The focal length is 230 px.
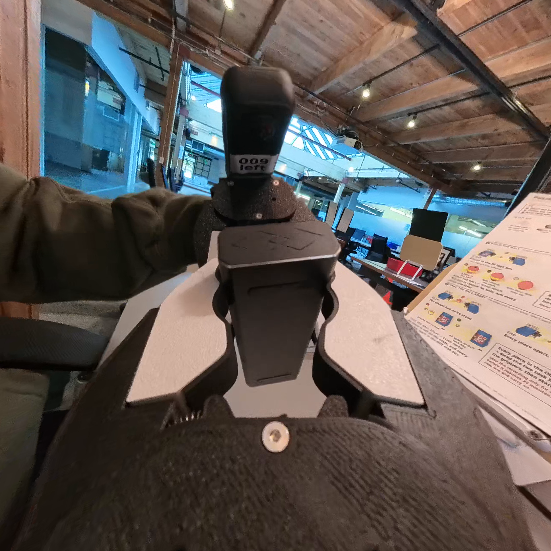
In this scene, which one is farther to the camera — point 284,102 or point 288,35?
point 288,35

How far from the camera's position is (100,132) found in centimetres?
484.3

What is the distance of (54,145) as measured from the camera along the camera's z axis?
4201 mm

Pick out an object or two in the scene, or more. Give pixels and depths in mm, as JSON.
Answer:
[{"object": "printed instruction sheet", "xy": [492, 313], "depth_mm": 416}]

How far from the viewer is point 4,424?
0.207 metres

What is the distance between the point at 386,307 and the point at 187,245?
0.754 ft

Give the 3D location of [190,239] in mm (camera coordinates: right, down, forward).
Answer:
(-96, -41, 262)

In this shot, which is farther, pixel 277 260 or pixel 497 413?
pixel 497 413

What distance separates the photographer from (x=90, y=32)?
12.081 feet

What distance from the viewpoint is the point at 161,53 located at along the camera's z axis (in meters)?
4.702

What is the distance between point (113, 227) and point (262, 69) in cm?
21.7

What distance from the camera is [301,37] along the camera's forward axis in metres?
3.598

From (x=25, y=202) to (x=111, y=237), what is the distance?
0.261 ft

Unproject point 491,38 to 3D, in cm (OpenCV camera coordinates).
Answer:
(249.2, -274.4, 267.1)

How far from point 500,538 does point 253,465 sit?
0.146ft

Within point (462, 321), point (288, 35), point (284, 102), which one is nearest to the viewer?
point (284, 102)

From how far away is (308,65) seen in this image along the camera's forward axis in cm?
418.9

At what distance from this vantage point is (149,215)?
0.820ft
